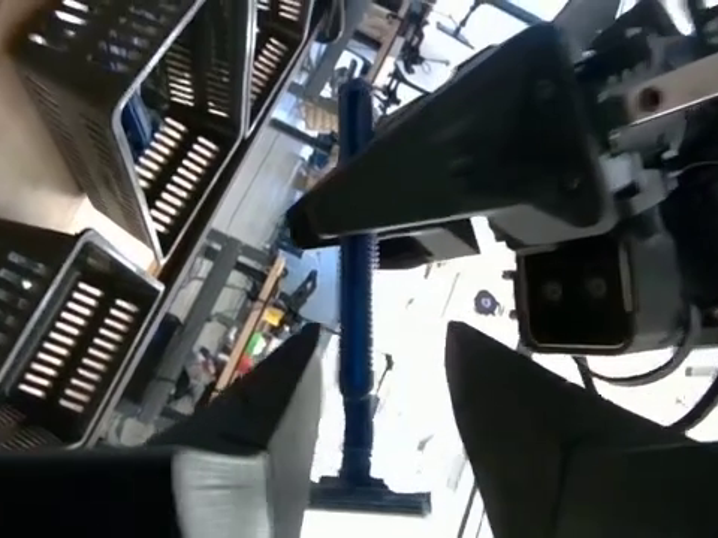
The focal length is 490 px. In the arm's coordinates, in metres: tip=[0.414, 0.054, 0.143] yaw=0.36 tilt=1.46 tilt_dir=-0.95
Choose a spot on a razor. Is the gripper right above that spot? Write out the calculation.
Razor: pixel (358, 284)
Where the gripper would land: left of the image
Error right in the image ~ 0.009 m
Error up in the image ~ -0.014 m
Image right, in the arm's axes = (cos(yaw), sin(yaw)) = (cos(0.36), sin(0.36)) = (0.936, 0.352)
Image up, in the arm's axes = (-sin(yaw), cos(yaw)) = (-0.352, 0.936)
Move = error right * image right + error up * image up = 0.009 * (0.936, 0.352) + (-0.014) * (-0.352, 0.936) = (0.013, -0.010) m
New position = tip + move = (0.414, 0.054) + (0.013, -0.010) = (0.427, 0.044) m
Length of the move = sqrt(0.013**2 + (-0.010)**2) = 0.016 m
Lined up (within 0.02 m)? 0.016 < 0.02, so yes
